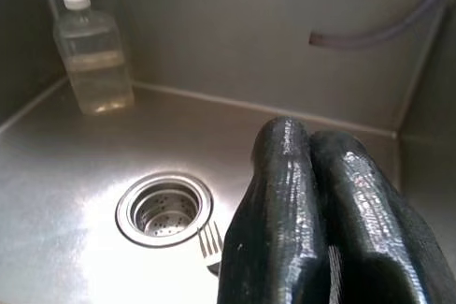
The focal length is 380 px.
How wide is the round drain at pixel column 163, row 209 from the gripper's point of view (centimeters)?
About 10.3 cm
